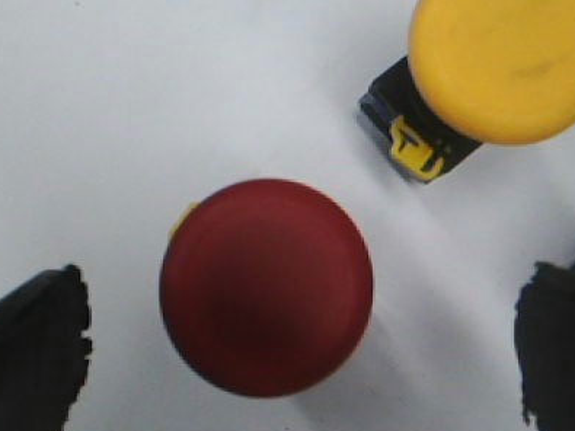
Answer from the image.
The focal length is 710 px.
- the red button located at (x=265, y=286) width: 3.8 cm.
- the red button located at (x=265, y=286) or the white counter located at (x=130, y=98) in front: The red button.
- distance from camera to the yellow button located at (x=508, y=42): 13.5 cm.
